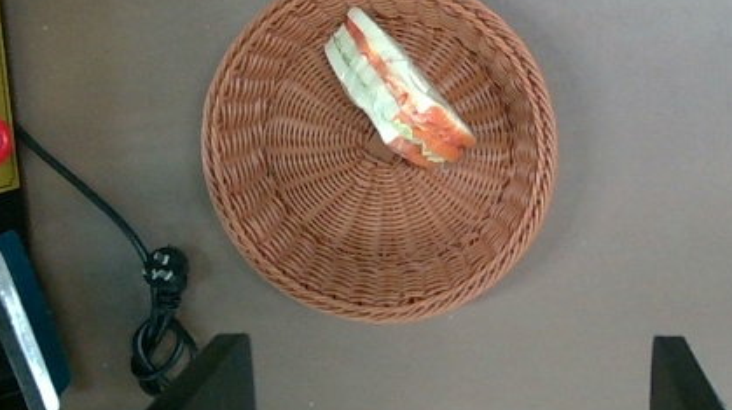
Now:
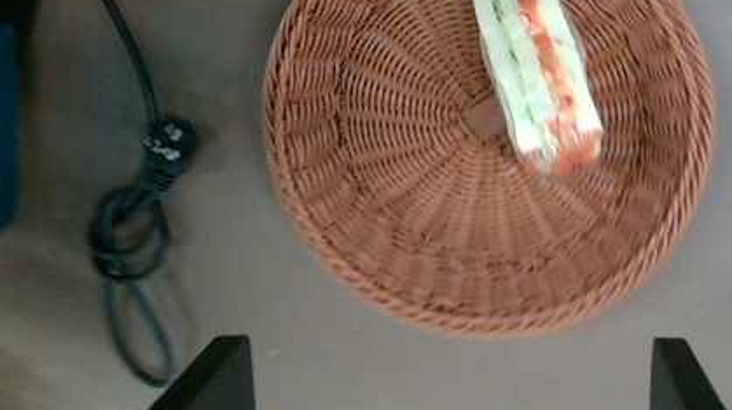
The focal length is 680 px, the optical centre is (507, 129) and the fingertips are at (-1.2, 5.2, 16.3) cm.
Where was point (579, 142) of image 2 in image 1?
[425, 121]
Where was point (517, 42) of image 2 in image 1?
[362, 72]
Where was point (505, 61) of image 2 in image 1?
[358, 89]
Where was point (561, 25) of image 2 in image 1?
[388, 48]
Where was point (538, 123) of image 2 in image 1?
[391, 120]
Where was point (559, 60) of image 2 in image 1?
[392, 71]
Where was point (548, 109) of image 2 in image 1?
[393, 107]
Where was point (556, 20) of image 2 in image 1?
[384, 46]
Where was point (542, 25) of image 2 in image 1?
[375, 54]
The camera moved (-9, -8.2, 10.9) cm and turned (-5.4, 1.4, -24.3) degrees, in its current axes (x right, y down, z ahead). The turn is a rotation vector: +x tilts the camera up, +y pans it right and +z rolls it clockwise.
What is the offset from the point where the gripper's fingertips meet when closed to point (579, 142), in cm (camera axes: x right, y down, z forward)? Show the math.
In image 1: (425, 121)
Lens distortion: small
Without the rotation = (425, 121) rotated by (5.4, -1.4, 24.3) degrees = (432, 21)
Parallax in x = 432 - 579 = -147 px
Pixels from centre = 432 - 507 = -75 px
Depth = (focal length * move right - pixels from centre * move ahead) / parallax = (680 * (-9) - (-75) * 10.9) / (-147) = (-6120 - (-817.5)) / (-147) = -5302.5 / (-147) = 36.1 cm
Right of the camera = (x - centre x) * depth / focal length = (579 - 507) * 36.1 / 680 = 3.8 cm
Down from the camera = (y - centre y) * depth / focal length = (142 - 129) * 36.1 / 680 = 0.7 cm
From the fingertips = (right, down, depth) - fingertips = (3.8, 0.7, 36.1) - (-1.2, 5.2, 16.3) = (5.0, -4.5, 19.8) cm
Between the fingers? no
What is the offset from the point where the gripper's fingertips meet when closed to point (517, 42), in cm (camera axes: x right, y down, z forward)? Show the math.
In image 1: (362, 72)
Lens distortion: small
Without the rotation = (362, 72) rotated by (5.4, -1.4, 24.3) degrees = (393, -51)
Parallax in x = 393 - 517 = -124 px
Pixels from centre = 393 - 507 = -114 px
Depth = (focal length * move right - pixels from centre * move ahead) / parallax = (680 * (-9) - (-114) * 10.9) / (-124) = (-6120 - (-1242.6)) / (-124) = -4877.4 / (-124) = 39.3 cm
Right of the camera = (x - centre x) * depth / focal length = (517 - 507) * 39.3 / 680 = 0.6 cm
Down from the camera = (y - centre y) * depth / focal length = (42 - 129) * 39.3 / 680 = -5.0 cm
From the fingertips = (right, down, depth) - fingertips = (0.6, -5.0, 39.3) - (-1.2, 5.2, 16.3) = (1.8, -10.2, 23.0) cm
Between the fingers? no
